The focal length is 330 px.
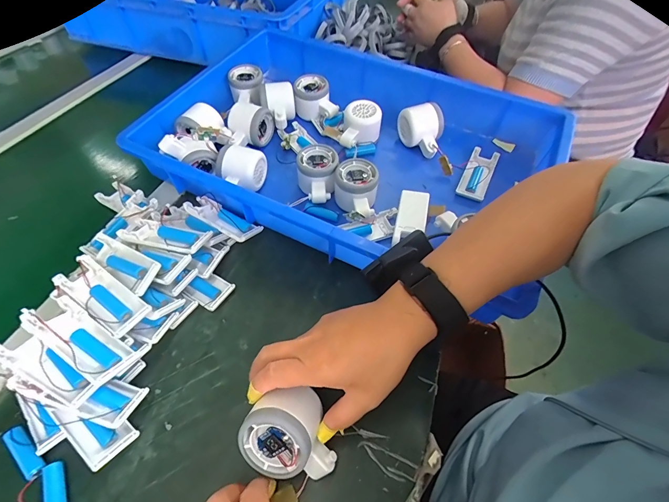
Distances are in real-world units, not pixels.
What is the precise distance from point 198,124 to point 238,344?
32.7cm

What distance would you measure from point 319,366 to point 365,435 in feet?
0.35

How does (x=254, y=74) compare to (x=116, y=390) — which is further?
(x=254, y=74)

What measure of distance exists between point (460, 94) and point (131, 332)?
55.9 centimetres

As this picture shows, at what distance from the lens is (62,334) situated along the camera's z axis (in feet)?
1.00

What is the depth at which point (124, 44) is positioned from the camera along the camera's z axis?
2.522 feet

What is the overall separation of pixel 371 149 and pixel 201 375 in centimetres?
39.4

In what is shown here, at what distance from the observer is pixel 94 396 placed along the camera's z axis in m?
0.29

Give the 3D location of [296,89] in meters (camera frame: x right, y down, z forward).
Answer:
(-0.062, -0.263, 0.541)

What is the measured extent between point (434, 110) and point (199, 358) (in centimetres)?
46.2

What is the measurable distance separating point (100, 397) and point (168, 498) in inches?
4.15

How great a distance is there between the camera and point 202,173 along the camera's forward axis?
416 millimetres

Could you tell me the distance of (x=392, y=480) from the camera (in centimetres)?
28.9

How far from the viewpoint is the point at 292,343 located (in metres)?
0.28

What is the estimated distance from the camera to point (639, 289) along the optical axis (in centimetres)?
22.5

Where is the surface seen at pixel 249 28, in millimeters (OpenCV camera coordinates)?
(-162, -424, 634)

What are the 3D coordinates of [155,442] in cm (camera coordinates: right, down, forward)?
(-16.5, 17.6, 30.4)

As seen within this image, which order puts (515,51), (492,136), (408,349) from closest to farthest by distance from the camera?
(408,349)
(492,136)
(515,51)

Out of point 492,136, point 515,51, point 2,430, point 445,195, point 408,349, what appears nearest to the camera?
point 408,349

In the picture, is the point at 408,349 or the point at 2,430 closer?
the point at 408,349

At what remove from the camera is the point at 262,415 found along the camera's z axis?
258mm

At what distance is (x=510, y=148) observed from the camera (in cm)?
53.7

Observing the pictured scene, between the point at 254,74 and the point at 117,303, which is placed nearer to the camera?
the point at 117,303
